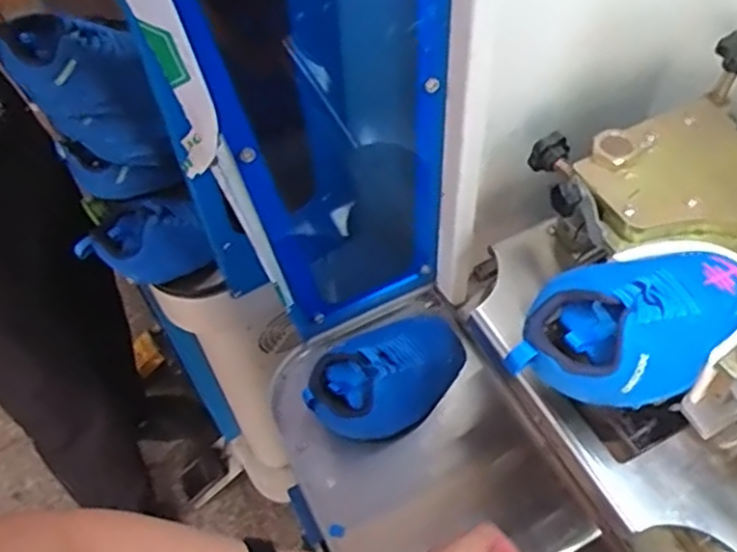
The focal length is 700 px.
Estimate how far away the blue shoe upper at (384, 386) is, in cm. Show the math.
Opposite edges: (318, 419), (458, 336)
Actual size ≈ 16.2 cm
Apparent size = sqrt((458 - 318)^2 + (419 - 336)^2) = 163 px
Depth = focal length * actual size / apparent size = 700 * 16.2 / 163 = 69.6 cm
